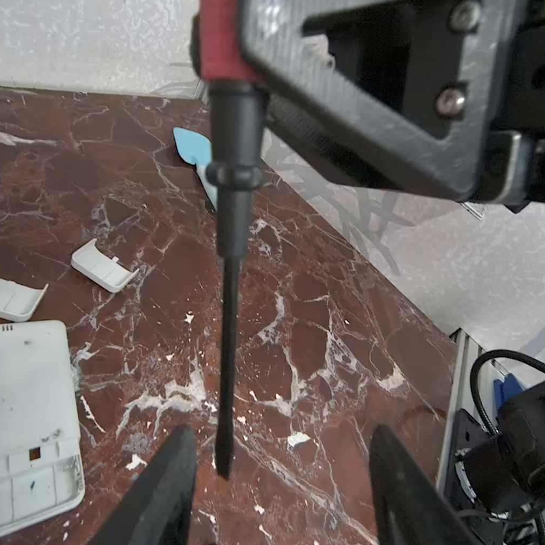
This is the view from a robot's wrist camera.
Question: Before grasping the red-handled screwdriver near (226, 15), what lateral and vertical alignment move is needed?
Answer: 0.012 m to the left, then 0.094 m up

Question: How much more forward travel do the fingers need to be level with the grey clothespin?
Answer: I don't see the grey clothespin anywhere in the frame.

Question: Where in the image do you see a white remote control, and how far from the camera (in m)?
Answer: (24, 410), 0.241 m

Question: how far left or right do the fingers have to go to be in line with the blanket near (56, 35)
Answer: This photo doesn't show any blanket.

